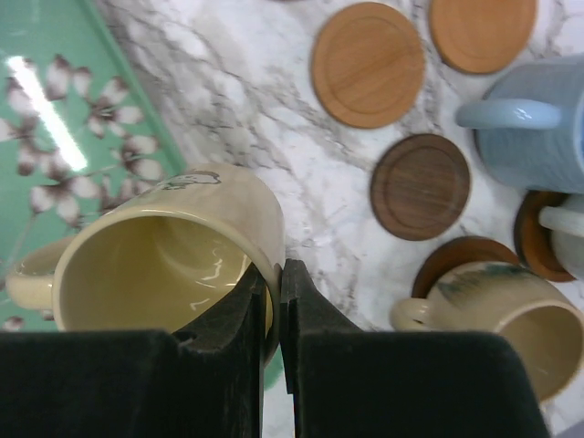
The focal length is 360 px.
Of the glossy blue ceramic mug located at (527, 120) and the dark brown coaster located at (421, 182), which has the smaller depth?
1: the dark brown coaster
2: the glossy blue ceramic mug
2
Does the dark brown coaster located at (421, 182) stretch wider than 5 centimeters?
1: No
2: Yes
2
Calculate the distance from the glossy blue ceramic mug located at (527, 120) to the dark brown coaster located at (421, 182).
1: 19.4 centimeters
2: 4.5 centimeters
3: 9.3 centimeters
3
